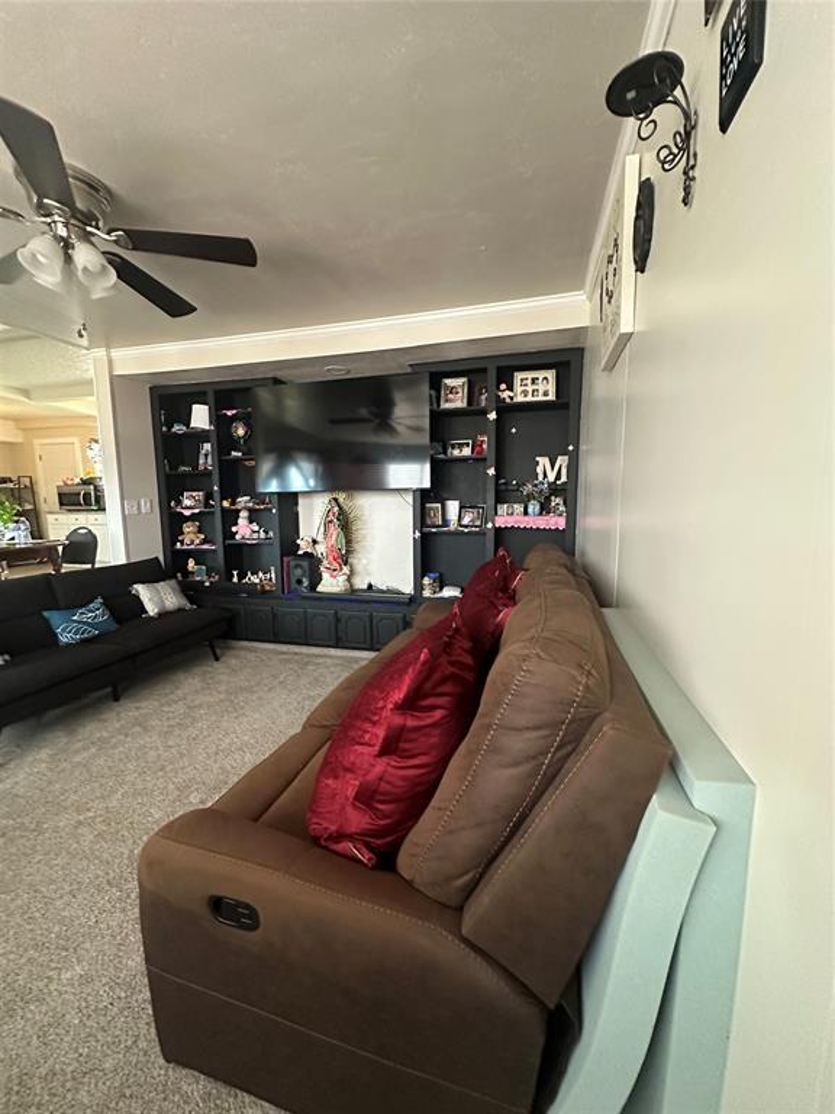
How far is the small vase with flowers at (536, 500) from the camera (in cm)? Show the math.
Opposite edges: (534, 480), (535, 516)
Actual span ≈ 26.2 cm
Span in pixels = √((535 − 534)² + (516 − 480)²) = 36 px
Focal length ≈ 460 px
Depth = focal length × actual span ÷ span in pixels = 460 × 26.2 ÷ 36 = 334.8 cm
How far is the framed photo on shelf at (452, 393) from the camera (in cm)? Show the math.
Opposite edges: (454, 376), (454, 409)
Actual span ≈ 24.8 cm
Span in pixels = 409 − 376 = 33 px
Depth = focal length × actual span ÷ span in pixels = 460 × 24.8 ÷ 33 = 345.7 cm
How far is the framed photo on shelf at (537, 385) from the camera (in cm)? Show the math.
Opposite edges: (512, 385), (556, 385)
Actual span ≈ 31.7 cm
Span in pixels = 556 − 512 = 44 px
Depth = focal length × actual span ÷ span in pixels = 460 × 31.7 ÷ 44 = 331.4 cm
